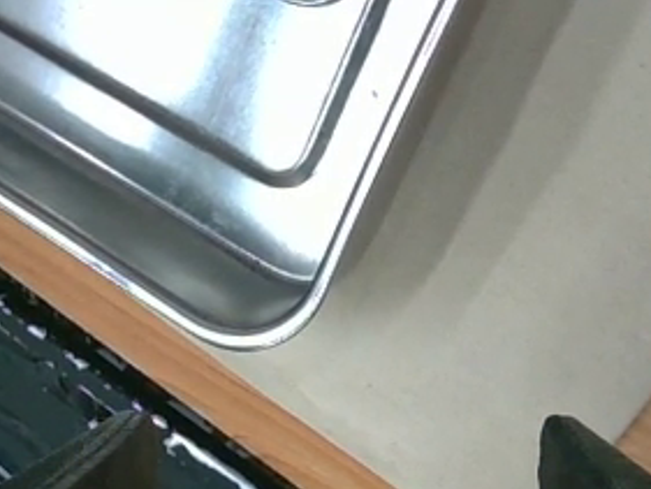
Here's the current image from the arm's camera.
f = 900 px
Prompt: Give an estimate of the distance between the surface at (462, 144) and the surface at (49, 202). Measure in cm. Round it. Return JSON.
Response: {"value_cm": 12}

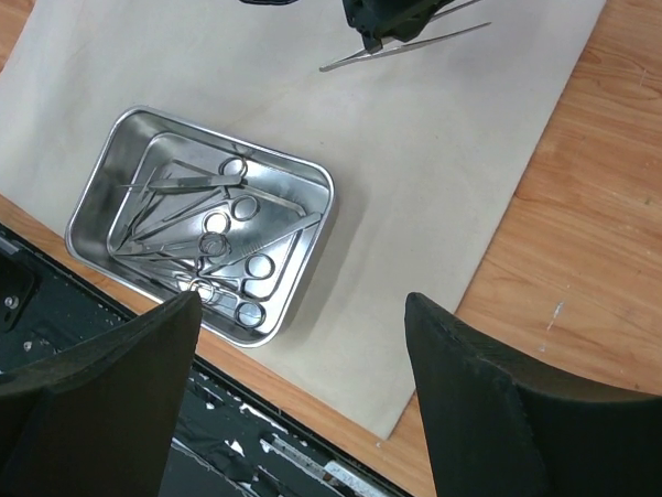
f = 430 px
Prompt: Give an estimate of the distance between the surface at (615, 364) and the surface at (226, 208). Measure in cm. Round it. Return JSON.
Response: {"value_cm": 34}

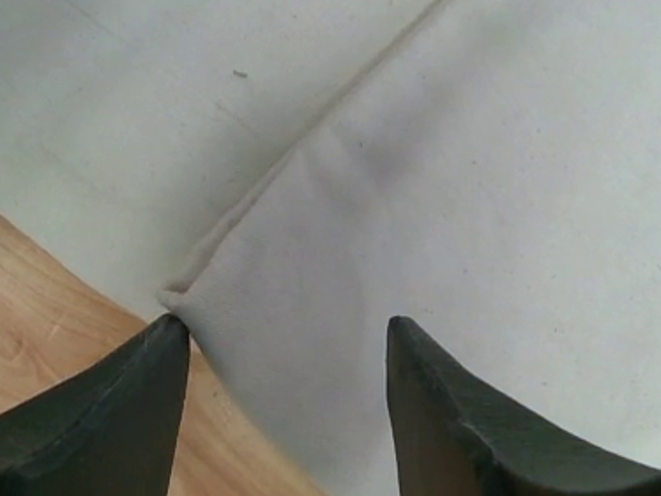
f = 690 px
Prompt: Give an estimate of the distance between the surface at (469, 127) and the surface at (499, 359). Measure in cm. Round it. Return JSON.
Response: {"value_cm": 6}

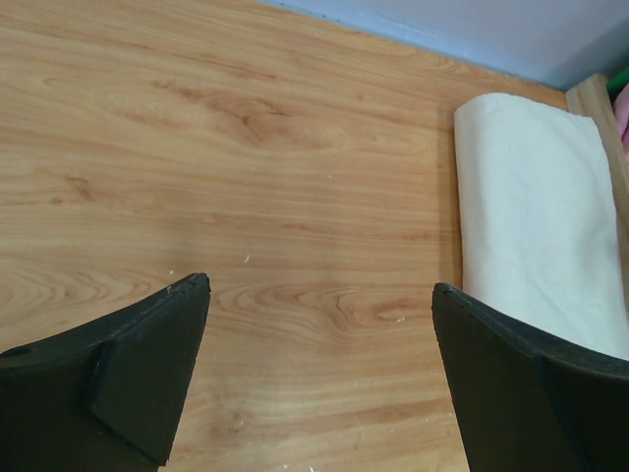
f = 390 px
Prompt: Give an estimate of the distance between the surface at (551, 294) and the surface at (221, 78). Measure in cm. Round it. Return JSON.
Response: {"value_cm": 40}

